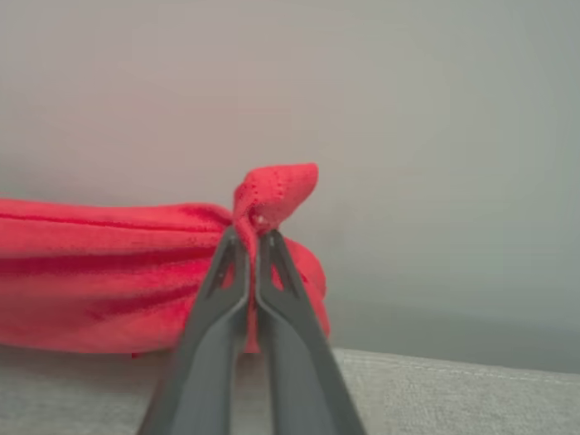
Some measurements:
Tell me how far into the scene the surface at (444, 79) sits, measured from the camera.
Approximately 26.1 centimetres
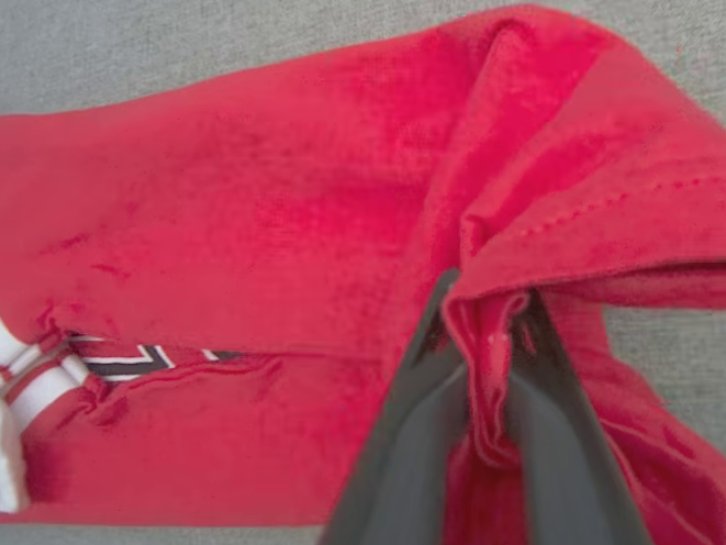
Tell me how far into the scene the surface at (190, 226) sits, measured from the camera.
Approximately 19.8 centimetres
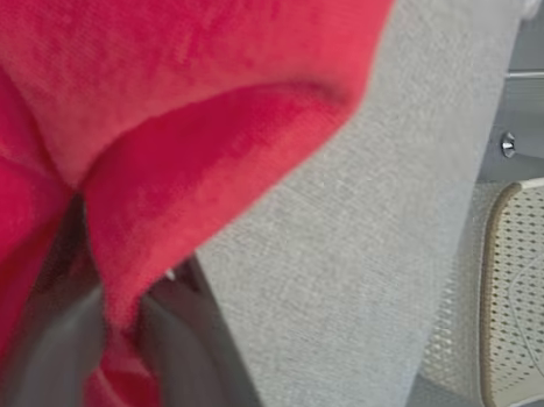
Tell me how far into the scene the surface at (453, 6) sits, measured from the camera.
Approximately 27.7 centimetres
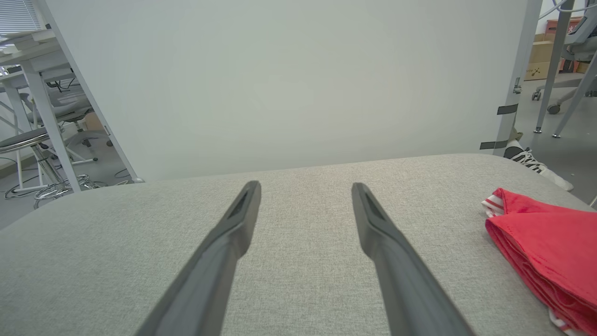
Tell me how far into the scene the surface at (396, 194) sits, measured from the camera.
Approximately 34.2 centimetres
